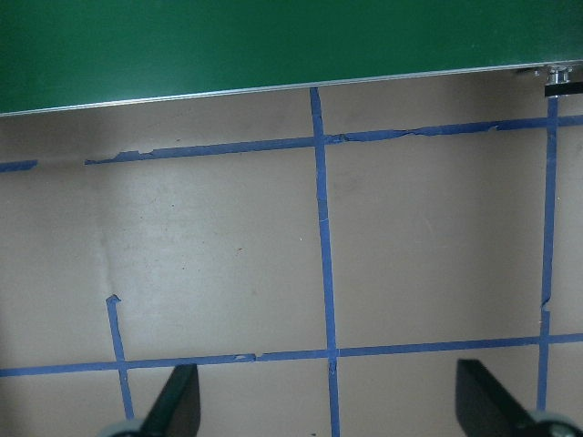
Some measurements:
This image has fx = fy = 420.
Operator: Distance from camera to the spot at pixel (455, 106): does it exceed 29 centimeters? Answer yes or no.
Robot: Yes.
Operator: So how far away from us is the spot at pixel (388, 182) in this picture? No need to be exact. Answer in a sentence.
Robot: The spot at pixel (388, 182) is at a depth of 45 centimeters.
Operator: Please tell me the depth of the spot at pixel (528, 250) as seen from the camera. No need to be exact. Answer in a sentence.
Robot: The image puts the spot at pixel (528, 250) at a depth of 46 centimeters.
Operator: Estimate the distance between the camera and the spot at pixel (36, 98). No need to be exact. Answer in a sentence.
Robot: The estimated depth of the spot at pixel (36, 98) from the camera is 37 centimeters.
